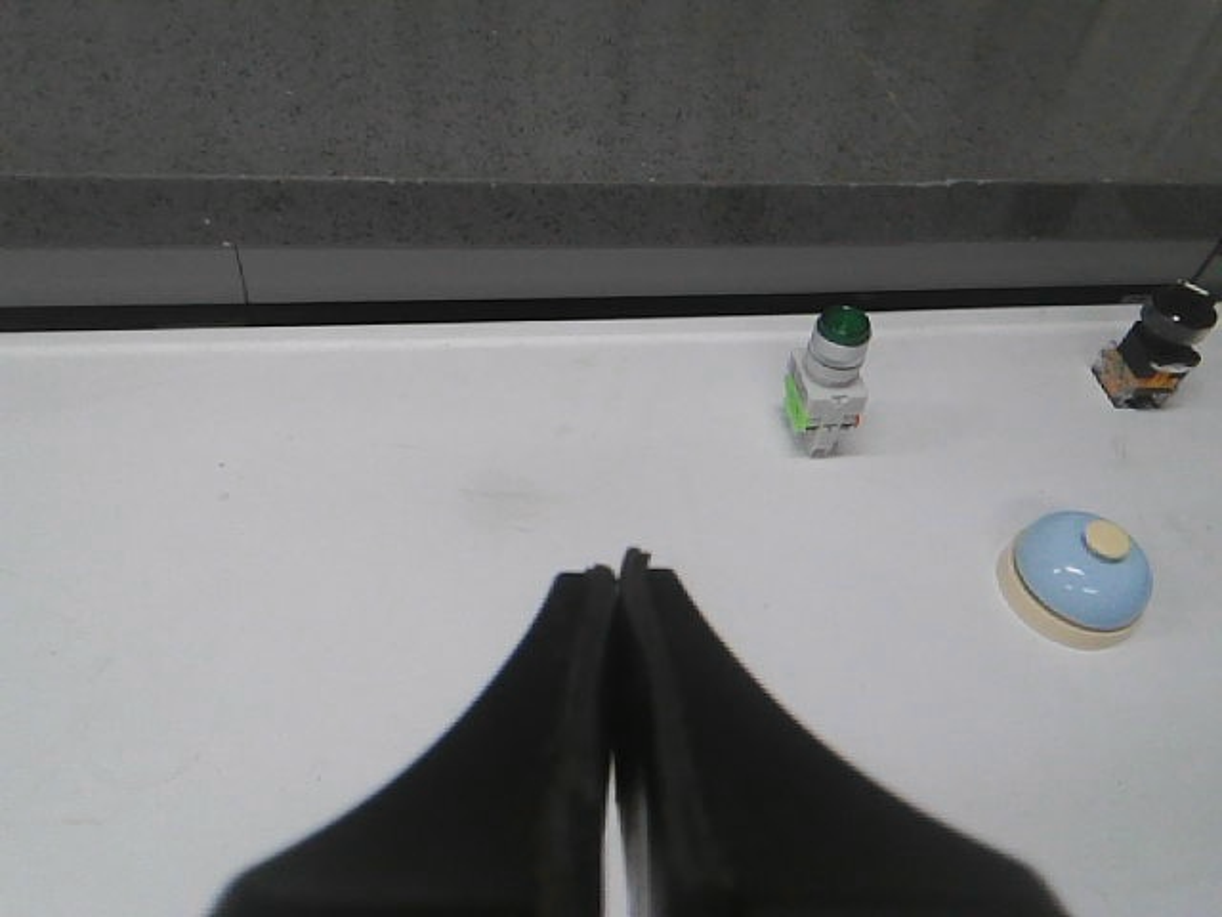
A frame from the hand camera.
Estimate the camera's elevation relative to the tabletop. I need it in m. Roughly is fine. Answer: 0.35 metres.
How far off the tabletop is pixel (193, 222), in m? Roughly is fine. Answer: 0.07 metres.
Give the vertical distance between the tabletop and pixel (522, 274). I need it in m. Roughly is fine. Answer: 0.03 metres.
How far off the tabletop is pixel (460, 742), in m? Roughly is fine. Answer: 0.28 metres.
